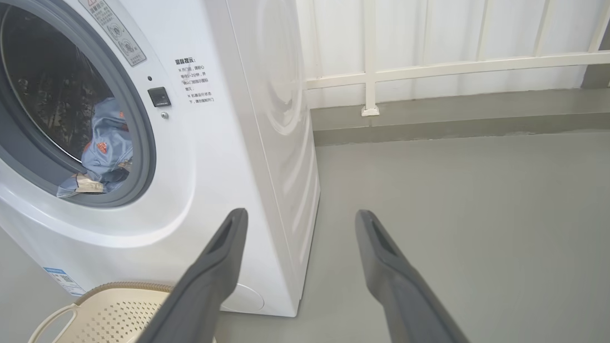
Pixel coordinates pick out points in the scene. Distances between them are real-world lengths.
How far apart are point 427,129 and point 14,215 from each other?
125.0 cm

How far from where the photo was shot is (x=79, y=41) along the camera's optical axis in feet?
0.996

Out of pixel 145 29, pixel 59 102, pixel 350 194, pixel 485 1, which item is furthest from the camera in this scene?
pixel 485 1

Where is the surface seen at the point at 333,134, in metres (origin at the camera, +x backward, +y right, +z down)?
(-1.189, 0.118, -0.159)

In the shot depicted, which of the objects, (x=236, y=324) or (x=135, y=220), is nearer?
(x=135, y=220)

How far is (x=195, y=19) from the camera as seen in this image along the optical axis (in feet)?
0.869

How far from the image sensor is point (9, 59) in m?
0.434

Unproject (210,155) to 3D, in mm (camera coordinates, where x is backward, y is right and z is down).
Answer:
(-342, -121, -20)

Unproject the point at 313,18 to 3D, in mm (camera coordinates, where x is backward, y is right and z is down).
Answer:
(-1118, 28, -600)

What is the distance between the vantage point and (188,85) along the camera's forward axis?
29.7 centimetres

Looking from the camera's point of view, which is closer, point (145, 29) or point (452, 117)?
point (145, 29)

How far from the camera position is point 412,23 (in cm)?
109.6

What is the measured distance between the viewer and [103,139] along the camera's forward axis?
44.8cm

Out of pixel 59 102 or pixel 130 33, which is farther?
pixel 59 102

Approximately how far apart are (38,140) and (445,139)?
1231 mm

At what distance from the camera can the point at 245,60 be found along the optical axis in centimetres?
33.3

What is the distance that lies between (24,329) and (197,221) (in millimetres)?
657

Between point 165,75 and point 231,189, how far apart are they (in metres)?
0.157

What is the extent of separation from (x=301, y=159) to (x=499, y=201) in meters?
0.573

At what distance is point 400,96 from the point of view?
1308 mm

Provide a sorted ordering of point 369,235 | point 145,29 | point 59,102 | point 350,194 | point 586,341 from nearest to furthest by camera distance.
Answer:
point 369,235
point 145,29
point 586,341
point 59,102
point 350,194

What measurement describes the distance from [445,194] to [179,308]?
2.903ft

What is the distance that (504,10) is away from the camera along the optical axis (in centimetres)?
103.3
